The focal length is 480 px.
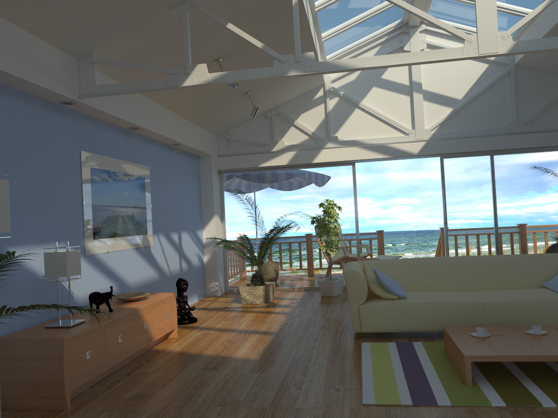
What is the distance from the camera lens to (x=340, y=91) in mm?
7557

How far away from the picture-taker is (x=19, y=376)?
3102 mm

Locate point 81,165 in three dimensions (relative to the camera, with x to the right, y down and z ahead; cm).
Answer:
(-176, -39, 431)

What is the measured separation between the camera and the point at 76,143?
14.0 feet

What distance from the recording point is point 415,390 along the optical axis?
3063 mm

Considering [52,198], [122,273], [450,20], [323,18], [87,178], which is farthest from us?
[450,20]

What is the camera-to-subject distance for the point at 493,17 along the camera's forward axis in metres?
3.45

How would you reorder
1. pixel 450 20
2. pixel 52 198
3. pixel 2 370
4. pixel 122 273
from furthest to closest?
1. pixel 450 20
2. pixel 122 273
3. pixel 52 198
4. pixel 2 370

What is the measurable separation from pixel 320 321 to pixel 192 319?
1.47 meters

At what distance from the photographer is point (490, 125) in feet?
23.7

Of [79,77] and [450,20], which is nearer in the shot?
[79,77]

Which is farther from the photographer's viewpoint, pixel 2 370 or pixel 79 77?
pixel 79 77

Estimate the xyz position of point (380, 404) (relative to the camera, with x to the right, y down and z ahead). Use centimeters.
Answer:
(60, 117, 289)

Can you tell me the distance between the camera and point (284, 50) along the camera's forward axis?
5.67 metres

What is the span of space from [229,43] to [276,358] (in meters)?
3.09

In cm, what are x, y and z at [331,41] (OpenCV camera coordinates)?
(75, -240, 693)

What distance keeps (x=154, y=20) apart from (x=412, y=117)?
4.66 metres

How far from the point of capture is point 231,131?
311 inches

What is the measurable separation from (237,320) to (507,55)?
384cm

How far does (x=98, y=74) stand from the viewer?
4318 millimetres

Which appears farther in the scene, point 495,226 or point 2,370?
point 495,226

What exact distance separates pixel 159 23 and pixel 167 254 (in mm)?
3018

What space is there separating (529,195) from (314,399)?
5525 millimetres
